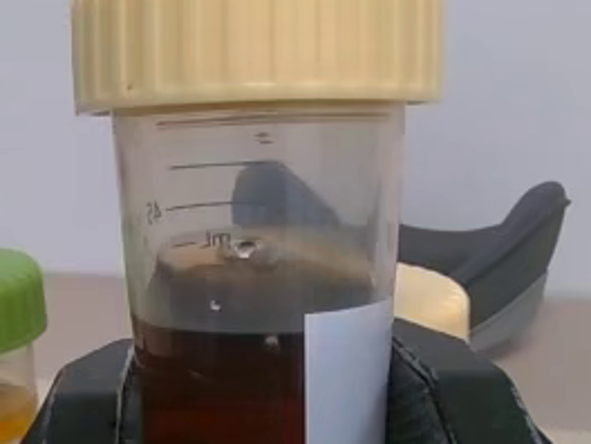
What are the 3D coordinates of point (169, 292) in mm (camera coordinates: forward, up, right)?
(76, -6, -11)

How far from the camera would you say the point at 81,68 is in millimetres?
77

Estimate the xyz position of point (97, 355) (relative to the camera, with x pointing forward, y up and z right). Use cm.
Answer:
(8.5, -1.3, -2.0)

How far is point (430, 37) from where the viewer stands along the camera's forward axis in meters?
0.081

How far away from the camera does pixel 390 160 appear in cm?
8.1

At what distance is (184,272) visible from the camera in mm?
76

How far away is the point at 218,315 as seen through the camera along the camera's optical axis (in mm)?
75

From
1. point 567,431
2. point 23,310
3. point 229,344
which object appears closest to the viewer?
point 229,344

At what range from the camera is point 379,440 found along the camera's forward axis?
0.266ft

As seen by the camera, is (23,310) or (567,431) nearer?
(23,310)

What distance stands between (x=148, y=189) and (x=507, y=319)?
37.8cm

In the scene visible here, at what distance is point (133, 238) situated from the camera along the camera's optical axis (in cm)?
8.0

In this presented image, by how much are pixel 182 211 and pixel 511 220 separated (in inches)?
14.96

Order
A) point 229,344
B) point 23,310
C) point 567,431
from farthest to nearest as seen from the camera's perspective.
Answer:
point 567,431, point 23,310, point 229,344

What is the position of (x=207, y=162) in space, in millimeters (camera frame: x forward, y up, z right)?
(75, 5, -8)

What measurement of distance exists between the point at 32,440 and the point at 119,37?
0.111ft

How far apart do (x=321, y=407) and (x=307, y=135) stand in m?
0.023

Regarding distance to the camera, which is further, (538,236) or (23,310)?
(538,236)

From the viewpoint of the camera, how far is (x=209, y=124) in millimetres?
74

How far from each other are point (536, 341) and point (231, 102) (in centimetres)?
41.5

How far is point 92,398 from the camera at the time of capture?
7.5 cm
